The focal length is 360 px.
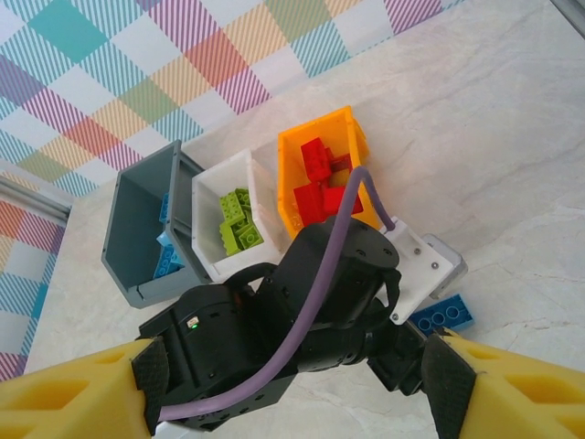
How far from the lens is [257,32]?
63.3 centimetres

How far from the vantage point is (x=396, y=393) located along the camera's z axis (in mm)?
394

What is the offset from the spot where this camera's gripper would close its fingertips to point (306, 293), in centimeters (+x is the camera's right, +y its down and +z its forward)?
(1.0, 0.9, 12.8)

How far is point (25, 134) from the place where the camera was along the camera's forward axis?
77.4 cm

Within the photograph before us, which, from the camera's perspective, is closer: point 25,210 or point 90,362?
point 90,362

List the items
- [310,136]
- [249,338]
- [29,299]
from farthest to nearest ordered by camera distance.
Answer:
[29,299] → [310,136] → [249,338]

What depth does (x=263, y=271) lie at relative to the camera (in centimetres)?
26.5

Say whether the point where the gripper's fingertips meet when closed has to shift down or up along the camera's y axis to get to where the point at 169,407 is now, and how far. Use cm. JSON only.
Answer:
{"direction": "down", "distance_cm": 6.7}

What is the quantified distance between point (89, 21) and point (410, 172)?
1.886ft

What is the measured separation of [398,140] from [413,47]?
0.635ft

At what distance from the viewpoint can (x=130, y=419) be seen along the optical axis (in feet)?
0.242

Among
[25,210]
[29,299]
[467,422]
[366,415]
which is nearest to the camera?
[467,422]

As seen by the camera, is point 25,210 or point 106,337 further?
point 25,210

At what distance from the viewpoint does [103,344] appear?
0.660 meters

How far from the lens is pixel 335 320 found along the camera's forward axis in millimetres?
239

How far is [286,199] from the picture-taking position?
0.502 meters

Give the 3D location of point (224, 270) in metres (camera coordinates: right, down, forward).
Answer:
(-0.097, 0.075, 0.546)

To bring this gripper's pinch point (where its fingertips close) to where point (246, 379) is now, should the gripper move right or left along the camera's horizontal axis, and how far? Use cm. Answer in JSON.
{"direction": "left", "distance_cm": 2.6}

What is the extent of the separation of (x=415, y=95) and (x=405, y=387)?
0.434 m

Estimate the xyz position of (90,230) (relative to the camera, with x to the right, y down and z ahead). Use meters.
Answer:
(-0.480, 0.022, 0.865)

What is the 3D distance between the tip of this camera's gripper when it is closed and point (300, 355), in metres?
0.158

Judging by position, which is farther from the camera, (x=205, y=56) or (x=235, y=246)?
(x=205, y=56)

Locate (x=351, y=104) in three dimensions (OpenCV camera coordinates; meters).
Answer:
(0.109, -0.200, 0.619)

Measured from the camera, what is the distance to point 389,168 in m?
0.524

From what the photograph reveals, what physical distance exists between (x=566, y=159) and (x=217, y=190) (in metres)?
0.497

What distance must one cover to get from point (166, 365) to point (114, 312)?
67.7 cm

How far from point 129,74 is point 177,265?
37.6 cm
